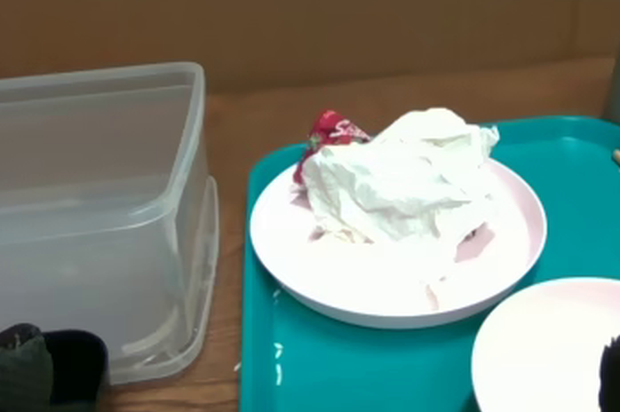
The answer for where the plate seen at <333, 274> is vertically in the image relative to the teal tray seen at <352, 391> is up.
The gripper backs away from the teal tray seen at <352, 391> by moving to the left.
